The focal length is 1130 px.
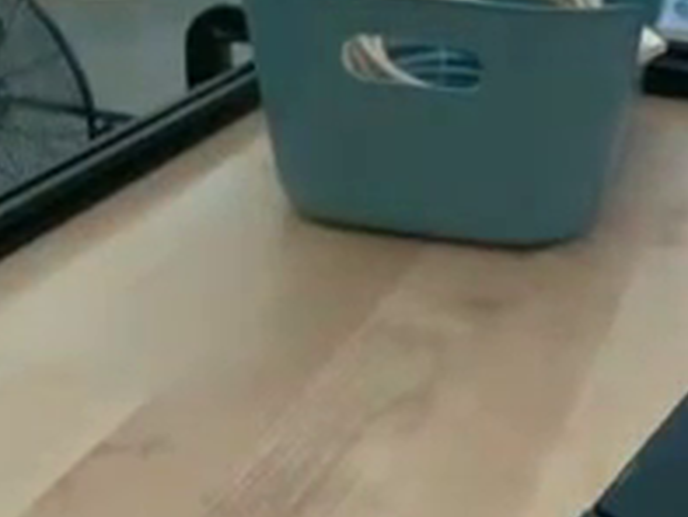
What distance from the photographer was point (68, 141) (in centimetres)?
231.2

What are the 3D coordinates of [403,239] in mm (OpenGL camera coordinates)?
(30, 9, -536)

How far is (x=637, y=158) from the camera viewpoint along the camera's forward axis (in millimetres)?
622

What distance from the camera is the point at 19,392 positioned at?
437mm

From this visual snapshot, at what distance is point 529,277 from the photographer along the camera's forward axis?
0.497 metres

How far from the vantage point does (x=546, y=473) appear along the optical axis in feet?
1.227

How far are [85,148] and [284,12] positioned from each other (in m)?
0.154

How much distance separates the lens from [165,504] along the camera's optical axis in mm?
375

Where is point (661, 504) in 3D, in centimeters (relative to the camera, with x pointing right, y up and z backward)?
(2.1, -1.7, -7.4)

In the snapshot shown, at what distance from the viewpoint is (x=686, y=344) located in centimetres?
44.2

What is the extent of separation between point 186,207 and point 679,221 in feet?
0.777

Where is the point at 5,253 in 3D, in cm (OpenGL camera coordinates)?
(-13.7, 0.3, -53.4)

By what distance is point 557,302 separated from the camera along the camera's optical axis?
0.476 metres

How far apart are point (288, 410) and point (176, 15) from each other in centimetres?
379.4

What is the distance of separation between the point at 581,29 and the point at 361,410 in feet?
0.601

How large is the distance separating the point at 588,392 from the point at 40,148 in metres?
2.038

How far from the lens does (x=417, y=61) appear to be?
19.53 inches

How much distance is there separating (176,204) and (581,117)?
0.656 feet
